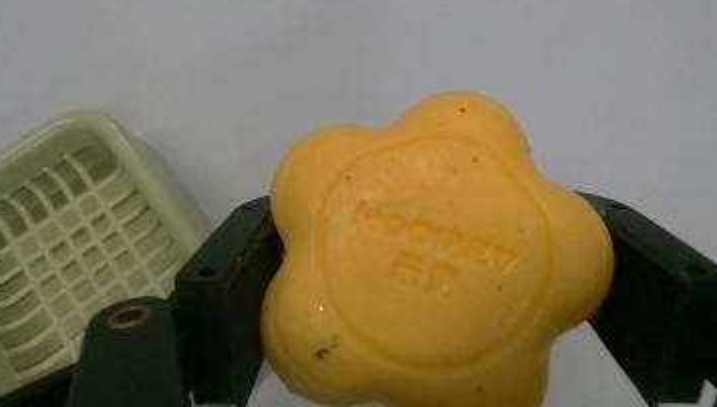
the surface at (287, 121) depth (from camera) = 8.1 in
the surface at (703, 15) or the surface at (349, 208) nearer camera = the surface at (349, 208)
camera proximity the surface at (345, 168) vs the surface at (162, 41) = the surface at (345, 168)
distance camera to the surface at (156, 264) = 6.6 in
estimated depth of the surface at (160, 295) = 6.5 in
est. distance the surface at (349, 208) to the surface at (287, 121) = 5.9 in
